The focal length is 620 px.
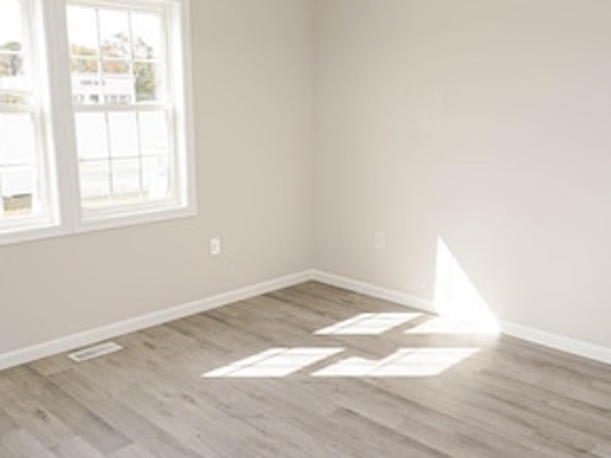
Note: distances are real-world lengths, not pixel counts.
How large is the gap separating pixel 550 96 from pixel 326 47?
189 cm

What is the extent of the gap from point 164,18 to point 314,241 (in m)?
2.14

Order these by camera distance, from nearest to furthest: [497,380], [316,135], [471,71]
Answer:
[497,380] < [471,71] < [316,135]

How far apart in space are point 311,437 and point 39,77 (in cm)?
248

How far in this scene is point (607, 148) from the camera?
11.2 feet

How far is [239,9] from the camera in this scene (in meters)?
4.40

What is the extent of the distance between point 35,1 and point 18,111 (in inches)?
24.1

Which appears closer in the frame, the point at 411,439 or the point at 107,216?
the point at 411,439

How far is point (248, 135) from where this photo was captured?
15.1 ft

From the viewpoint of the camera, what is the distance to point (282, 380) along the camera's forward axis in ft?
11.1

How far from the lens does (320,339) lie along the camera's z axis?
398 centimetres

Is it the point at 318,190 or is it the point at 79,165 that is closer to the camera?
the point at 79,165

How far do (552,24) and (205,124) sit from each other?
2.30 metres

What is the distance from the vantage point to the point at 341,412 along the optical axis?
3045 mm

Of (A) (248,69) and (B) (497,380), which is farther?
(A) (248,69)

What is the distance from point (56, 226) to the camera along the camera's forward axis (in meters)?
3.69

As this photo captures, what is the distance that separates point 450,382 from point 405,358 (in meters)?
0.37

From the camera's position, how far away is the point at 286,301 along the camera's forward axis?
473 cm

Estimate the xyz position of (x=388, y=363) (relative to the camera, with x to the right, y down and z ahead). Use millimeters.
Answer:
(493, 792, 3608)

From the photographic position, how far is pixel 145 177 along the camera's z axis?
13.8 feet

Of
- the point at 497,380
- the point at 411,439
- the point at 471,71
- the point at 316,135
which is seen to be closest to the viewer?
the point at 411,439

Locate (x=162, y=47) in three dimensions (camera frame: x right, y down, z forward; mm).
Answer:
(-942, -1200, 4156)

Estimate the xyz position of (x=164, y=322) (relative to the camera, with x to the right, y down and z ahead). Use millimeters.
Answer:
(-963, 649, 4263)
